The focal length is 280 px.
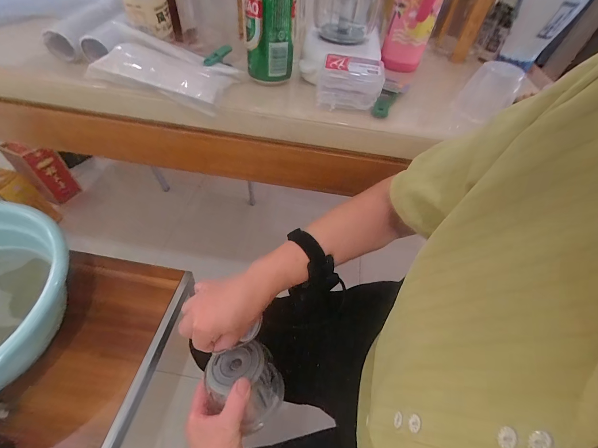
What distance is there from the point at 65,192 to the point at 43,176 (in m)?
0.091

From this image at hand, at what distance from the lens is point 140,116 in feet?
1.298

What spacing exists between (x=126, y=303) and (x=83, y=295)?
8.6 centimetres

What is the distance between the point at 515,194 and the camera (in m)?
0.188

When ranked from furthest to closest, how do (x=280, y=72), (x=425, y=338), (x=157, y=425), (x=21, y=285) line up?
(x=157, y=425) > (x=21, y=285) > (x=280, y=72) > (x=425, y=338)

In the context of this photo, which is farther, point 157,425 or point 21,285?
point 157,425

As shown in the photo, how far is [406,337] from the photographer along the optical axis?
0.250 metres

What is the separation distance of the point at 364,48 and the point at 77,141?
1.528 feet

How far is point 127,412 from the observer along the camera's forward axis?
435 millimetres

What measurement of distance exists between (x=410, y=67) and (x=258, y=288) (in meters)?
0.470

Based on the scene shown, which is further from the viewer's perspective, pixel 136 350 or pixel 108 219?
pixel 108 219

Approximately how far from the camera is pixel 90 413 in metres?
0.424

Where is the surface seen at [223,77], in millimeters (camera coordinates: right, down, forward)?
(-102, -200, 378)

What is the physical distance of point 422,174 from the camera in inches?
11.40

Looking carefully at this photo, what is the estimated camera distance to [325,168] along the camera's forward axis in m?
0.418

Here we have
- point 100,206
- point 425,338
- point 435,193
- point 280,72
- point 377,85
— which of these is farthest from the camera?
point 100,206

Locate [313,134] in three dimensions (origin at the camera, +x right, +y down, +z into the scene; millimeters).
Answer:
(19, -121, 375)

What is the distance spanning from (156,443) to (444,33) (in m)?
1.236

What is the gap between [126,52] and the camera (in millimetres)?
370

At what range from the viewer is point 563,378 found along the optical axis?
0.152 metres

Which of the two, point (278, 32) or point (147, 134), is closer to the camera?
point (278, 32)

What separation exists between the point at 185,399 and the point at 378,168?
928 millimetres

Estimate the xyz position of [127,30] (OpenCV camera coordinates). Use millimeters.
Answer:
(-236, -266, 381)
